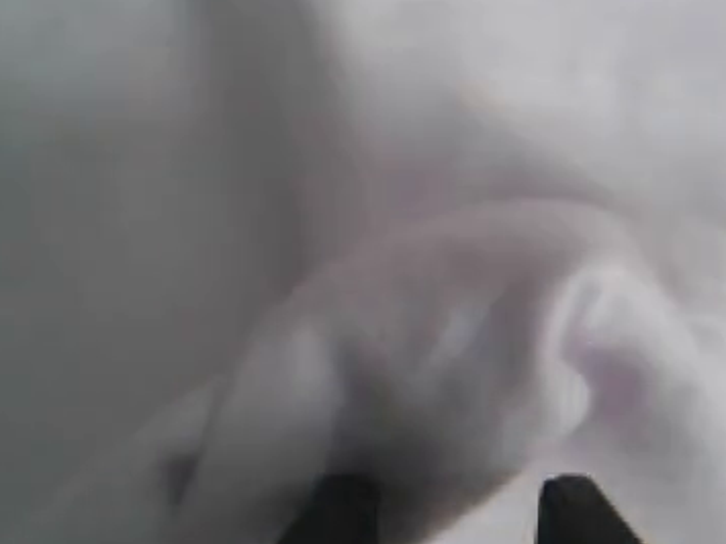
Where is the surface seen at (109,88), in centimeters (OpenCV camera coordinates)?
(-4.2, -3.0, 17.3)

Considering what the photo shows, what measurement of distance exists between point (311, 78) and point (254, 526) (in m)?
0.076

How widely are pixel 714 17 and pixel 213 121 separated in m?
0.097

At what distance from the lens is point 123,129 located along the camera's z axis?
0.566 feet

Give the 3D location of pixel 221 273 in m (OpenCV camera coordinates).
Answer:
(-0.023, 0.000, 0.170)

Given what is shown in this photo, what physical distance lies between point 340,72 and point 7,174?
0.057 m

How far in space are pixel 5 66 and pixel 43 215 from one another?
0.025 m

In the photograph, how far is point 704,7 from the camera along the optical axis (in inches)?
7.46

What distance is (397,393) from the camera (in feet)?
0.421

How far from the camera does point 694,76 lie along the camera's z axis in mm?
186

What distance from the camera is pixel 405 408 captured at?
12.9 centimetres

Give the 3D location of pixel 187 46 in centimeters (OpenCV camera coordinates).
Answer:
(-2.9, -3.8, 17.3)

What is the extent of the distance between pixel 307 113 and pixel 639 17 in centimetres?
6.7

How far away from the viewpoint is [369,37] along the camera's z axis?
0.168 metres

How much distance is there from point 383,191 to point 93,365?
0.179 ft

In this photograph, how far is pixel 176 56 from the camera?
17.3 cm

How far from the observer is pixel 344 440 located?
128 millimetres

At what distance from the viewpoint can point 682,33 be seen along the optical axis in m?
0.188
